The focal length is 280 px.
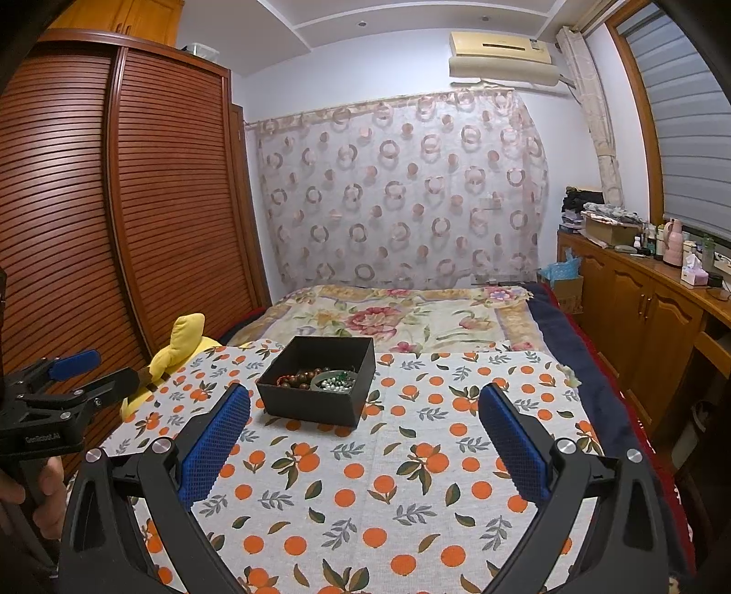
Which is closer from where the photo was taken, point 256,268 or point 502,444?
point 502,444

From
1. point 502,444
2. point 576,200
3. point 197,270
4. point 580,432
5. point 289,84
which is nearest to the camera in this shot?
point 502,444

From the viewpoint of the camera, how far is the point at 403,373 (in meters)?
0.415

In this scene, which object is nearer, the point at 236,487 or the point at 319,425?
the point at 236,487

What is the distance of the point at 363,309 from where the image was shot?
1.414 m

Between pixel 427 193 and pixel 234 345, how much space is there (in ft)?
5.541

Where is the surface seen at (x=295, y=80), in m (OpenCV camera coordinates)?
(-0.588, -1.959, 1.784)

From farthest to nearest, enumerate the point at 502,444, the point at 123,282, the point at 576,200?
1. the point at 576,200
2. the point at 123,282
3. the point at 502,444

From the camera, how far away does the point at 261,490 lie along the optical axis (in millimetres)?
239

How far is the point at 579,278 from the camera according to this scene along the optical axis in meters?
1.446

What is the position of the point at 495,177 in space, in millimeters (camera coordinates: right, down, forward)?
(982, -973, 1772)

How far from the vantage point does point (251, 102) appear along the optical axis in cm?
191.2

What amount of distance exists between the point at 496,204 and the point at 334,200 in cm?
126.3

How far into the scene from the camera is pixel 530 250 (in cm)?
189.5

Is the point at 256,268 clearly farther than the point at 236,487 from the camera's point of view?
Yes

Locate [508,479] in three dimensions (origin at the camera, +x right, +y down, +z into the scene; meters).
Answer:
(0.145, 0.172, 0.217)

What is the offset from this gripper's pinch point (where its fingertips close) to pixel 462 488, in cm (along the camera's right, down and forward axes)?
(9.4, 14.0, 9.2)

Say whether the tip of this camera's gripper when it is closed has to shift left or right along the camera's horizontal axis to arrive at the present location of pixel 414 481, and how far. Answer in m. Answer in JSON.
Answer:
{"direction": "right", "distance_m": 0.049}

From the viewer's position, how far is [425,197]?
6.472 ft

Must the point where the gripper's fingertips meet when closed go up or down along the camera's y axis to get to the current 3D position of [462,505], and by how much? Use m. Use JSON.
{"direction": "down", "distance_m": 0.148}

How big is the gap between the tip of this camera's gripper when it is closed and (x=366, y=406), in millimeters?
246

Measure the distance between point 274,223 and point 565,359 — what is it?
2.300 metres

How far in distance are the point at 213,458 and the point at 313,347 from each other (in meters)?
0.360

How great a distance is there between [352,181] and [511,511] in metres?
2.207

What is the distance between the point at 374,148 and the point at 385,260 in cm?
90.1

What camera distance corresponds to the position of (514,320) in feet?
3.509

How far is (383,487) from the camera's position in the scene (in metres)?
0.239
